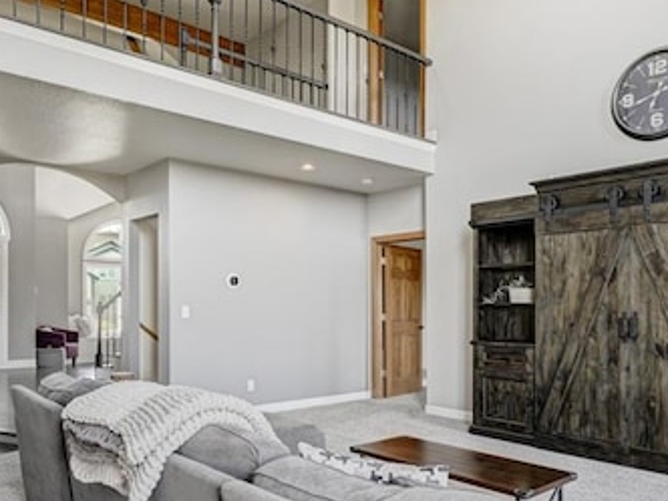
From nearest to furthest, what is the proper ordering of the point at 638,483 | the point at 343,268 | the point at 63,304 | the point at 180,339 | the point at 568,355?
the point at 638,483 < the point at 568,355 < the point at 180,339 < the point at 343,268 < the point at 63,304

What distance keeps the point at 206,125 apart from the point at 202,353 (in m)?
2.29

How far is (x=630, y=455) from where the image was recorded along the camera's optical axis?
14.1 ft

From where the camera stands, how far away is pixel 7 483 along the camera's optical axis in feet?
12.2

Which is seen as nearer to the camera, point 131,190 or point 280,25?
point 131,190

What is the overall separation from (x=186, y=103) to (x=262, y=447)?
133 inches

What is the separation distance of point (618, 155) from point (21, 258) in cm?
910

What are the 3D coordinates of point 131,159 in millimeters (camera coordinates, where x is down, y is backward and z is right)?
(-856, -5910, -1949)

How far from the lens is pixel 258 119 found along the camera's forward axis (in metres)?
4.97

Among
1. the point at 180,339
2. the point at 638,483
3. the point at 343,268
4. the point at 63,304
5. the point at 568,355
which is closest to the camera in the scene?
the point at 638,483

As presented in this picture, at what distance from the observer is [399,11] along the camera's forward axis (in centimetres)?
780

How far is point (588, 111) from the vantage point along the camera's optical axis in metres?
5.24

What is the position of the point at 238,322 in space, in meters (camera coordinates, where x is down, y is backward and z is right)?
(0.76, -6.20, -0.99)

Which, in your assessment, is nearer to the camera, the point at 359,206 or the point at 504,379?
the point at 504,379

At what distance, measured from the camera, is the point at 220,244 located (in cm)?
612

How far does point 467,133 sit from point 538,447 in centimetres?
306

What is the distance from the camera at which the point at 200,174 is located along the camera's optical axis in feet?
19.8

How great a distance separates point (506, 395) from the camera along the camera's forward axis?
518cm

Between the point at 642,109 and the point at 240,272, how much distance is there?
389 cm

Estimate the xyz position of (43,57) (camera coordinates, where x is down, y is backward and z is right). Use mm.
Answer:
(-1182, -3839, -1799)

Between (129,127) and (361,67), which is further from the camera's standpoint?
(361,67)

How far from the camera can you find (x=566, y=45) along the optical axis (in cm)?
543

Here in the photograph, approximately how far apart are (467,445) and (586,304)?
4.85 ft
